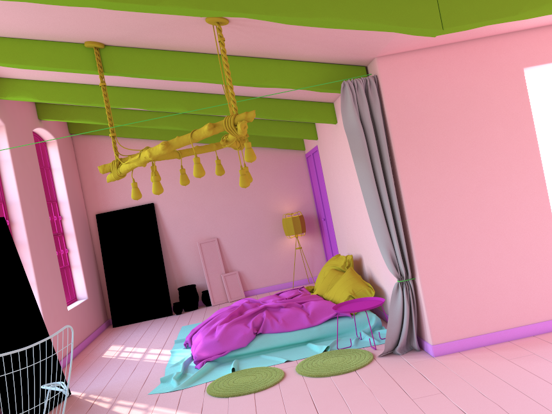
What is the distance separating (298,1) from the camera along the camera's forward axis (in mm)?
3705

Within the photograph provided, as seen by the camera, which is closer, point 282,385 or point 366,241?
point 282,385

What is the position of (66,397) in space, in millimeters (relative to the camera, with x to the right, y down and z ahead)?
(-1385, 1256, 3739)

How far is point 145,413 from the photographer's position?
5.46 m

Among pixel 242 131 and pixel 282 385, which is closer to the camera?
pixel 242 131

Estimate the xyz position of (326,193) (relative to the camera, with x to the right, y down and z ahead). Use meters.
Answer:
(0.87, -0.23, 9.88)

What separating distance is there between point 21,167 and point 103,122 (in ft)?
5.60

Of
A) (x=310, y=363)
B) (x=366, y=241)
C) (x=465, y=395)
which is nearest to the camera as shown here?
(x=465, y=395)

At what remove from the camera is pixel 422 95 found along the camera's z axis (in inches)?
216

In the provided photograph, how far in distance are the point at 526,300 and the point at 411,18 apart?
3.20 metres

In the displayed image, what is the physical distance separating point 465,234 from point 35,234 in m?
5.90

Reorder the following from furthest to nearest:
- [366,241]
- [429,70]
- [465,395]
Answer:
1. [366,241]
2. [429,70]
3. [465,395]

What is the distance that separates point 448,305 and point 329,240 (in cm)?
513

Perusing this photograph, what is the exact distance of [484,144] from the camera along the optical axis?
5.53 meters

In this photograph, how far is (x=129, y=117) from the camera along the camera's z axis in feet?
30.8

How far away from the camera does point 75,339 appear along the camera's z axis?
901 centimetres

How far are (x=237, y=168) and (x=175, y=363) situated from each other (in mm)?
5115

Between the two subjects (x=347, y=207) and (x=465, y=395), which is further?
(x=347, y=207)

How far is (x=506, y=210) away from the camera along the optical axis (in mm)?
5548

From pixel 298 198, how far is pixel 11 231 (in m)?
5.52

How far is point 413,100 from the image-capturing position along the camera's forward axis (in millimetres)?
5486

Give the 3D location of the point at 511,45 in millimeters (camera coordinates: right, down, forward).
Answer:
(2287, -1568, 5558)

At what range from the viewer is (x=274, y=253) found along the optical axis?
1142cm
